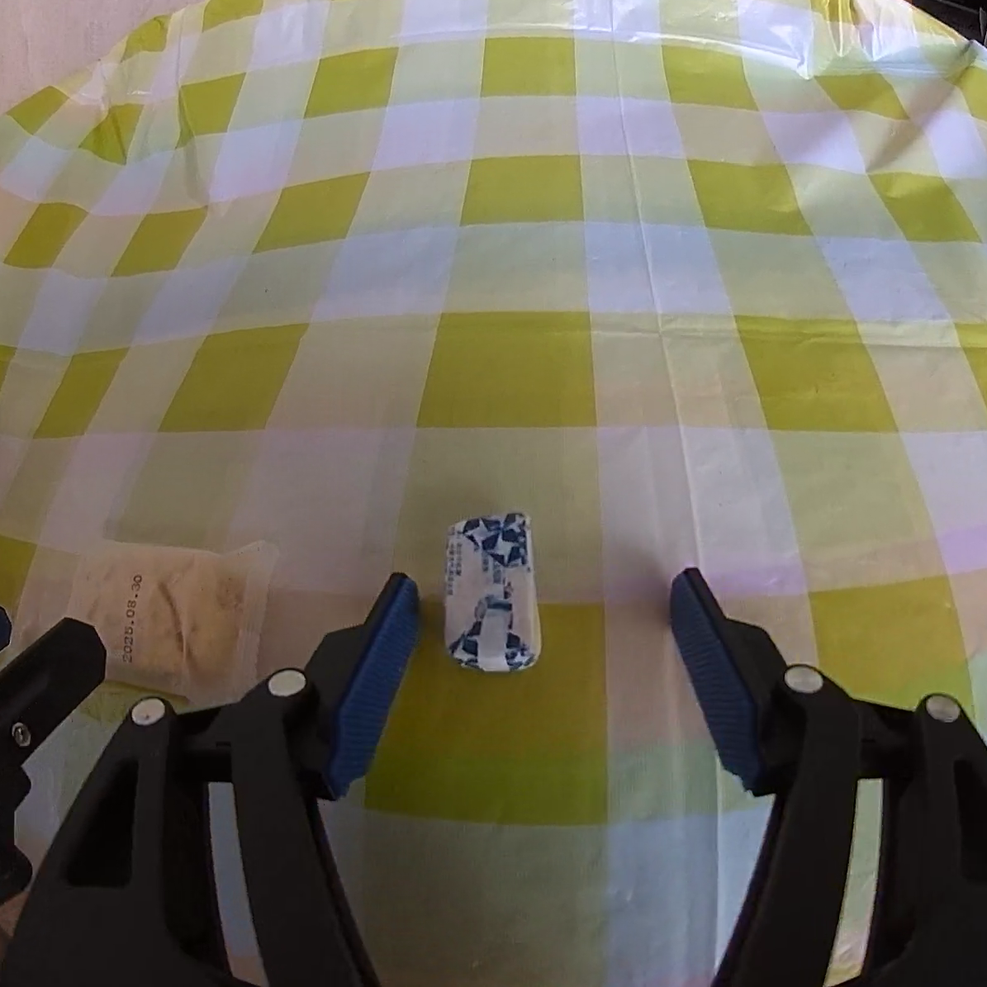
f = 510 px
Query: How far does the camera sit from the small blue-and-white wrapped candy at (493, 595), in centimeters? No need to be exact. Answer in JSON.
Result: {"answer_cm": 11}
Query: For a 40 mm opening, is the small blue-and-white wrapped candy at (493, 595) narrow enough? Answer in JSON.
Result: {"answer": true}
